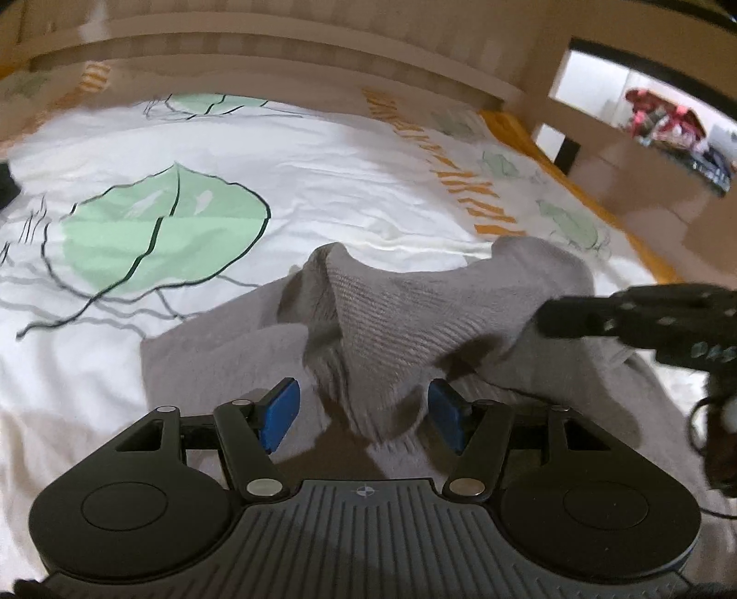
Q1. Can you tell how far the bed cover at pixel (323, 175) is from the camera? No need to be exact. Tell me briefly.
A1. From the viewpoint of this photo, the bed cover at pixel (323, 175) is 0.42 meters away.

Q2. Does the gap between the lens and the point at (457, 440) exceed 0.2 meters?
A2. No

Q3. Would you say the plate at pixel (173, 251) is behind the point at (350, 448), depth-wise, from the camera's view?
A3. I can't tell, because I don't see any plate.

